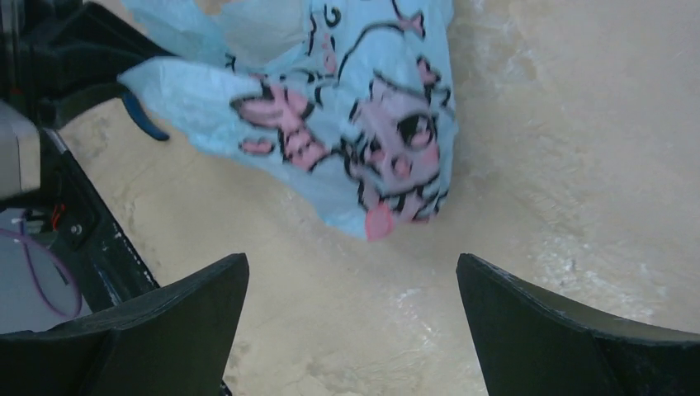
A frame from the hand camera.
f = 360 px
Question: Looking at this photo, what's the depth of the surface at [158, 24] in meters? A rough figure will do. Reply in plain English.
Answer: The depth is 0.25 m.

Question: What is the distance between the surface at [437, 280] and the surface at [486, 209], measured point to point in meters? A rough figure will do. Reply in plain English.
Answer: Around 0.07 m.

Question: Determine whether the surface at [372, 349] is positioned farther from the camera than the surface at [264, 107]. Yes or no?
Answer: yes

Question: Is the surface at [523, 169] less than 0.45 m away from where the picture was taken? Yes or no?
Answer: yes

